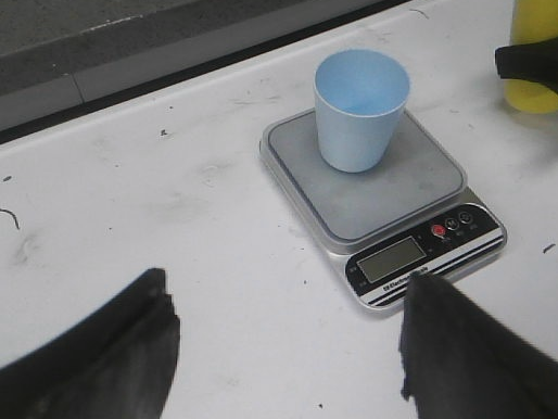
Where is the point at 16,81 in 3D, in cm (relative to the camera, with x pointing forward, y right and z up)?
(48.1, -23.3, 11.4)

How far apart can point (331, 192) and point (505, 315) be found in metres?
0.168

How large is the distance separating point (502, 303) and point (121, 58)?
0.408 metres

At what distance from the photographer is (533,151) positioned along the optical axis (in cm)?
52.1

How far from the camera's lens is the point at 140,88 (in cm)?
56.8

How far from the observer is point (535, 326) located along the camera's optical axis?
417 millimetres

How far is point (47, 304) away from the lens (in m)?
0.431

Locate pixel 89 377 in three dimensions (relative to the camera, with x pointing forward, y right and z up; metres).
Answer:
(0.080, -0.028, -0.024)

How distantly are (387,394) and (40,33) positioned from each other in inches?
16.36

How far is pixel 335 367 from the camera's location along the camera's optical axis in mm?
400

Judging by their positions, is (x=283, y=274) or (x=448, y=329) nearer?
(x=448, y=329)

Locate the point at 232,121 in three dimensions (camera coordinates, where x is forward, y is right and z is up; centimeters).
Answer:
(54.6, -4.7, 9.1)

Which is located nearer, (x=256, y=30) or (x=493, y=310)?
(x=493, y=310)

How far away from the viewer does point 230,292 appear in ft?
1.427

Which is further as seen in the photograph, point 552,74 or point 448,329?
point 552,74

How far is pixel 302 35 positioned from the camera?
62.4 centimetres

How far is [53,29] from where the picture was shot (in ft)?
1.561

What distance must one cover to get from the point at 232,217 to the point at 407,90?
188mm

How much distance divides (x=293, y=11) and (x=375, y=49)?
104 millimetres

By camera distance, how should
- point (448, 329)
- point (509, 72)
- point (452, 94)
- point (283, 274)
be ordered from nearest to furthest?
point (448, 329) < point (283, 274) < point (509, 72) < point (452, 94)

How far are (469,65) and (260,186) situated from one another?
29.0cm

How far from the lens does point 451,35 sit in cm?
62.6

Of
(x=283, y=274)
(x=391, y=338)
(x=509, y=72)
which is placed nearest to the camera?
(x=391, y=338)
